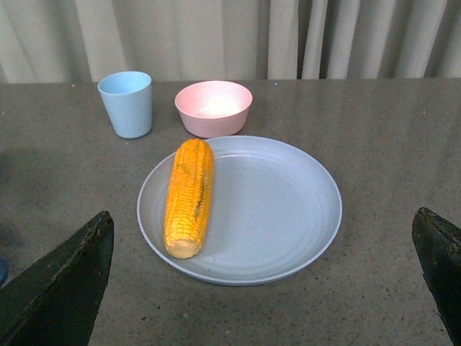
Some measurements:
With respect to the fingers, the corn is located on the left.
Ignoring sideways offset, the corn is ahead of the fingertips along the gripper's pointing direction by twenty-one centimetres.
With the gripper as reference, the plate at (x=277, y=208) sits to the right.
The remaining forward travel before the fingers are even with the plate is twenty-four centimetres.
